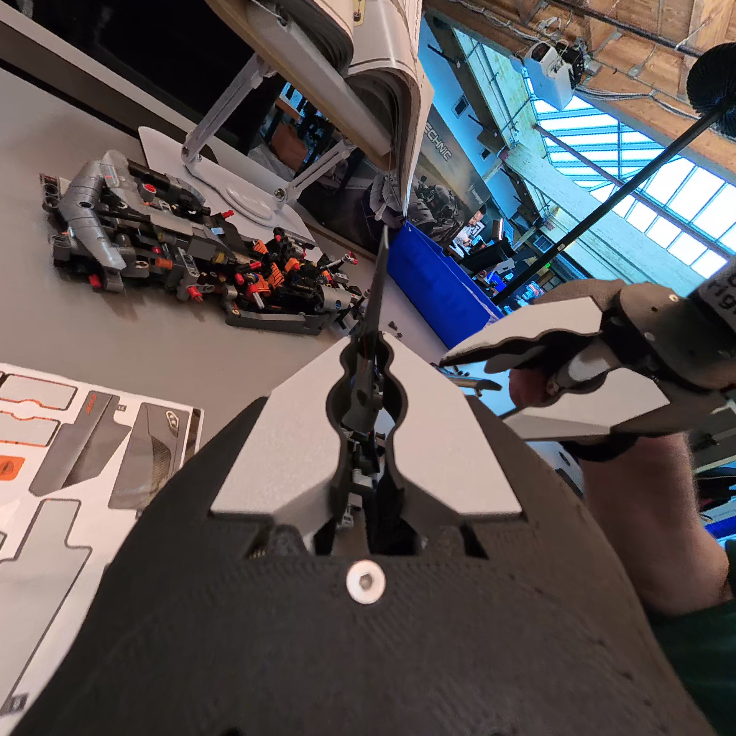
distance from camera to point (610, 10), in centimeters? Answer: 332.5
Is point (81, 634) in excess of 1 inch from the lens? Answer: Yes.
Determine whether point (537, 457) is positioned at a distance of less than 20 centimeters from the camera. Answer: Yes.
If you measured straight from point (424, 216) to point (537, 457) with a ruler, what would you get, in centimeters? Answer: 72.9
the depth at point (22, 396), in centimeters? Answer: 13.3
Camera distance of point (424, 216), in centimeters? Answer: 70.0
